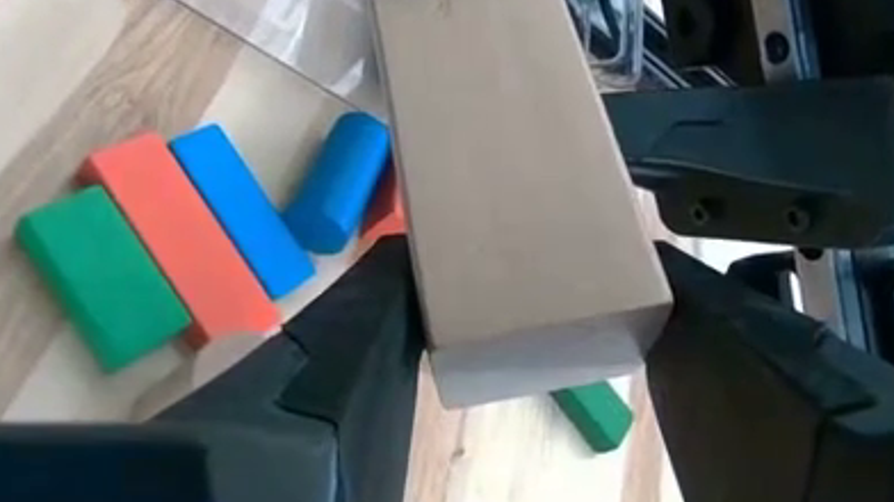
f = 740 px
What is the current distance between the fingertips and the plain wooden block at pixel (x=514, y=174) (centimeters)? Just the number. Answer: 1.8
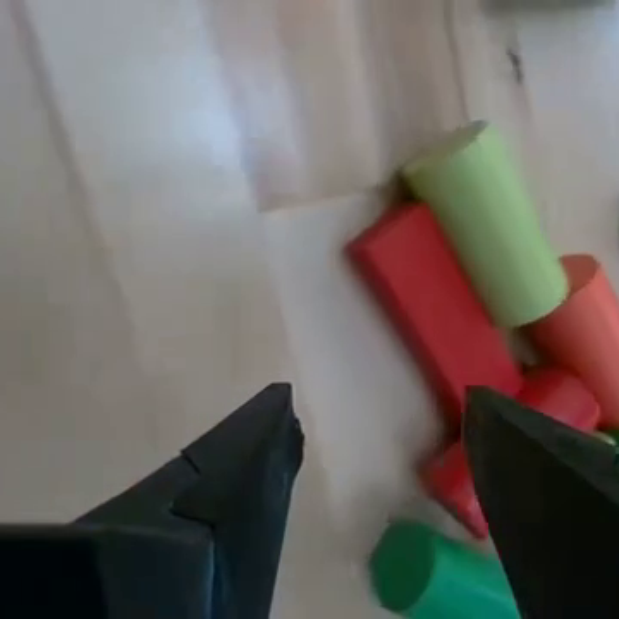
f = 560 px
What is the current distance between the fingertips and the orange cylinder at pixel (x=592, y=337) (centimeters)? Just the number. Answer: 11.0
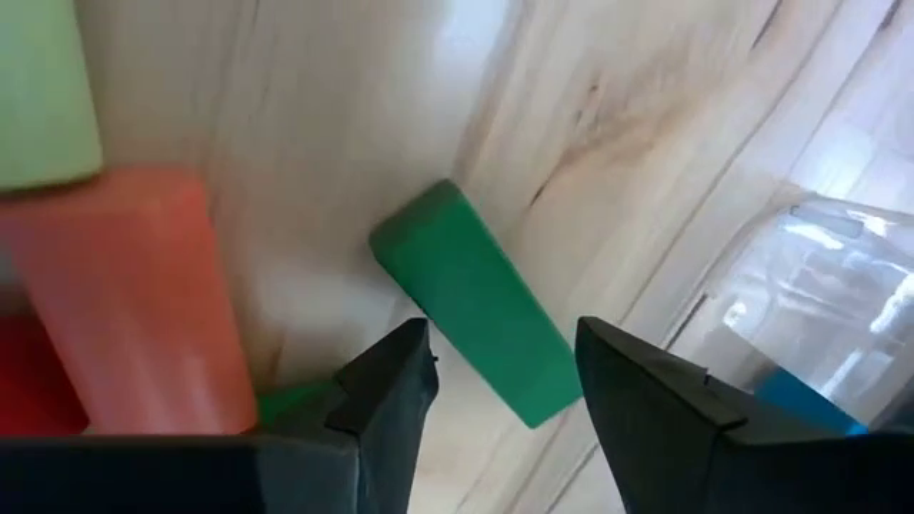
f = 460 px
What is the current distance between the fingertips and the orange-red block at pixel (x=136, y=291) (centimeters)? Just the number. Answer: 7.4
